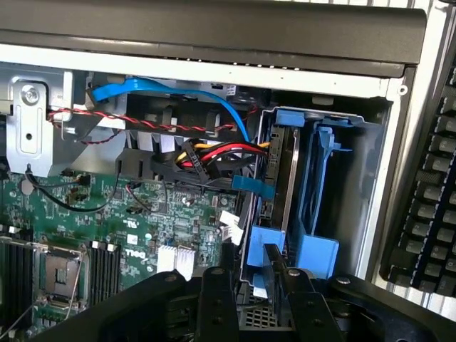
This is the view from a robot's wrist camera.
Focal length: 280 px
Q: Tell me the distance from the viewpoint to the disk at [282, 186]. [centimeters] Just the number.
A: 17.9
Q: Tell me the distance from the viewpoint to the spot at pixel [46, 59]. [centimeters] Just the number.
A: 17.2
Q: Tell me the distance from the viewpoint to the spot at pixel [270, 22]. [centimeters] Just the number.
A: 14.7
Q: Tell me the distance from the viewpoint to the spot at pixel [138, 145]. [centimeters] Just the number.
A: 25.1
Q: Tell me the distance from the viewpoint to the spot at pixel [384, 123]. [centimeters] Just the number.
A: 15.3
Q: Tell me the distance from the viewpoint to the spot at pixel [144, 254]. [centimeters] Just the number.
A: 35.0
